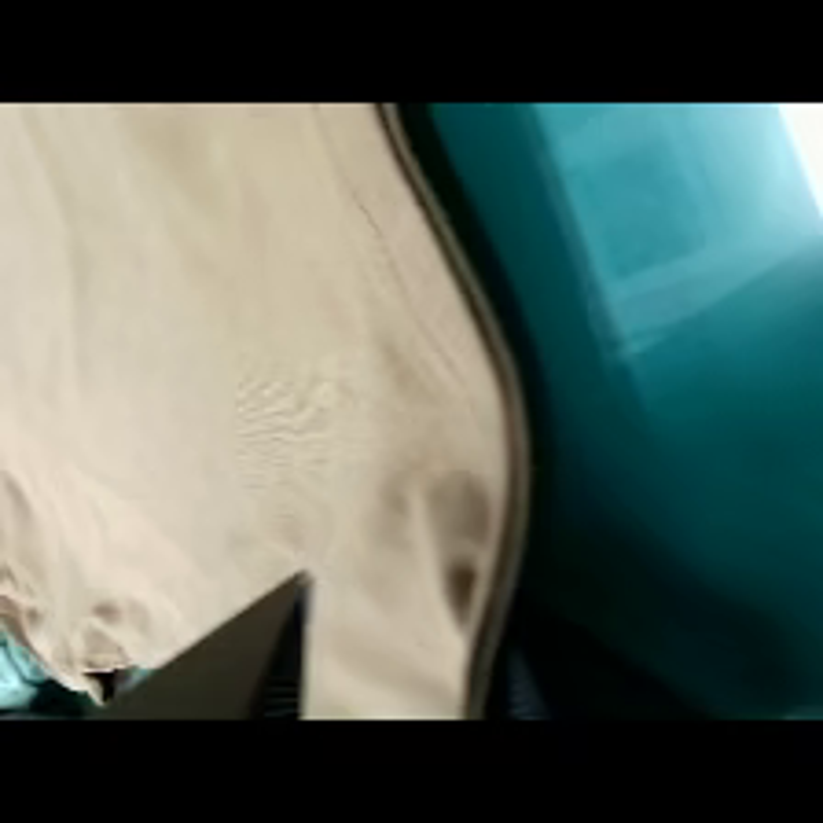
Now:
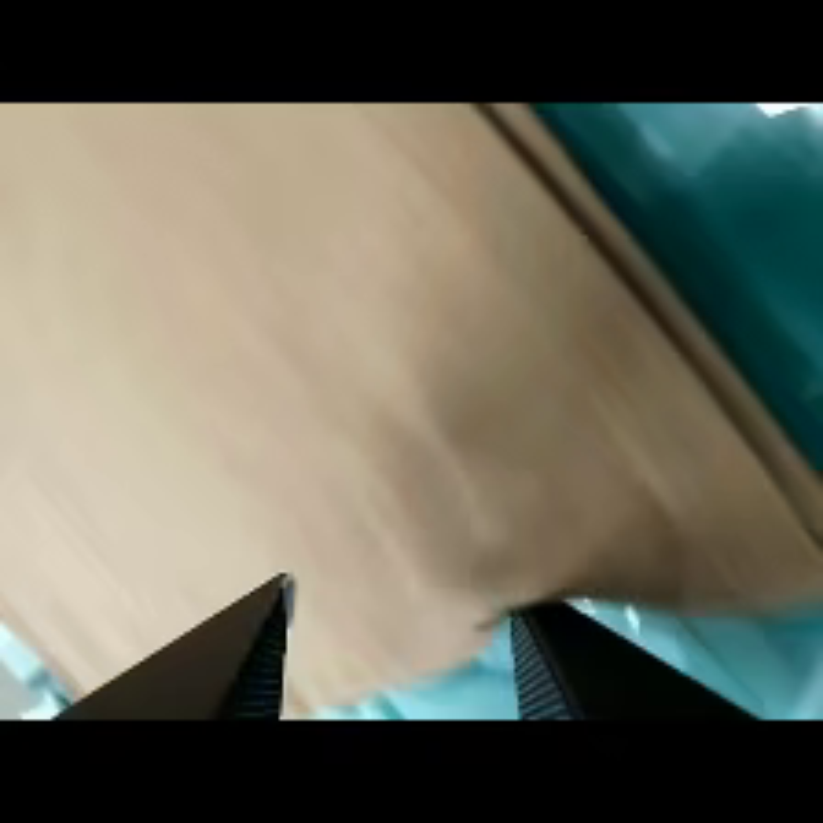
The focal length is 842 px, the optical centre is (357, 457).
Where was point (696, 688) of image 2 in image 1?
on the gripper
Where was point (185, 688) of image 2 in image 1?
on the gripper
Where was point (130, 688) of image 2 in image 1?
on the gripper
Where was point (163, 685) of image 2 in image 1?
on the gripper
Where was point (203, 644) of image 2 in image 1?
on the gripper
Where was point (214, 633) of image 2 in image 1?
on the gripper
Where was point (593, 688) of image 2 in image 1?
on the gripper
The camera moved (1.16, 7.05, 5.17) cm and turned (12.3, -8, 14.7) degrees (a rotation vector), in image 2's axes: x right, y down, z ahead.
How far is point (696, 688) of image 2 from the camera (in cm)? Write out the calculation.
Match in image 1: it moves with the camera, so can't triangulate
Depth: about 13.3 cm
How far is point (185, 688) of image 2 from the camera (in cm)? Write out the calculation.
Match in image 1: it moves with the camera, so can't triangulate
Depth: about 13.6 cm
